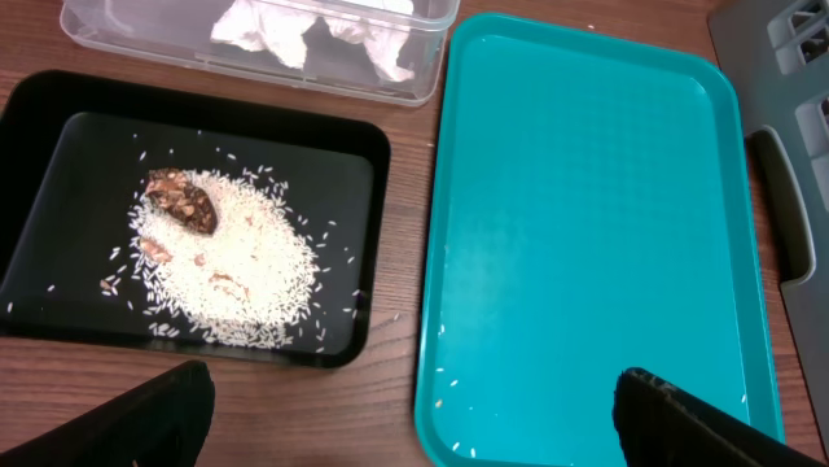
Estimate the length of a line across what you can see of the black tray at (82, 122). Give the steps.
Real span ≈ 18.6 cm
Edges: (172, 350), (199, 96)
Span in pixels = √((199 - 172)² + (350 - 96)²) = 255 px
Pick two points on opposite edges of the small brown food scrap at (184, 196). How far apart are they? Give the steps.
Real span ≈ 2.6 cm
Edges: (172, 216), (192, 185)
Span in pixels = √((192 - 172)² + (216 - 185)²) = 37 px
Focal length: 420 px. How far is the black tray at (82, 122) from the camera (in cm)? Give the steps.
Distance from the camera = focal length · real span / span in pixels = 420 · 18.6 / 255 = 30.6 cm
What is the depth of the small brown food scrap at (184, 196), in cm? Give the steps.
Distance from the camera = focal length · real span / span in pixels = 420 · 2.6 / 37 = 29.5 cm
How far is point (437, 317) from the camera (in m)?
0.33
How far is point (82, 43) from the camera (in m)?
0.34
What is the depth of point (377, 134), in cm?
32.7
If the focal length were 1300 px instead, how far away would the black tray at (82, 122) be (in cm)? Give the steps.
Distance from the camera = focal length · real span / span in pixels = 1300 · 18.6 / 255 = 94.8 cm
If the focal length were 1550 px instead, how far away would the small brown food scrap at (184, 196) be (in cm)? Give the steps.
Distance from the camera = focal length · real span / span in pixels = 1550 · 2.6 / 37 = 108.9 cm
